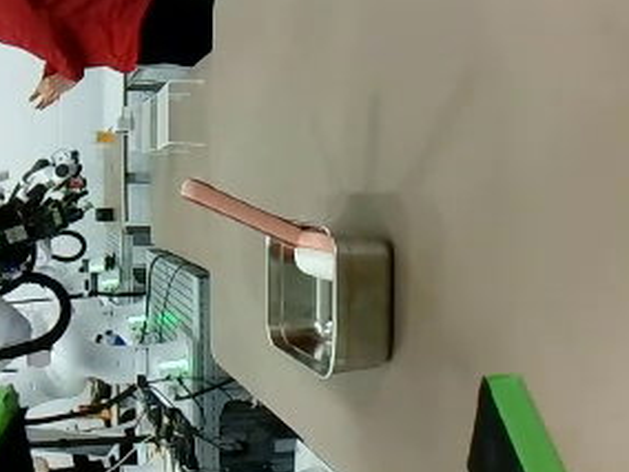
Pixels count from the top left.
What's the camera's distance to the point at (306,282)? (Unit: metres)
0.795 m
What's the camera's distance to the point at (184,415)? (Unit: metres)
2.201 m
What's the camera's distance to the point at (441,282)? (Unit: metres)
0.580 m
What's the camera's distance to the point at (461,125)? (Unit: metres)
0.550 m
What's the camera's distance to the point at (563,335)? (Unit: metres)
0.445 m
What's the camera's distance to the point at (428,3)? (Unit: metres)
0.589 m
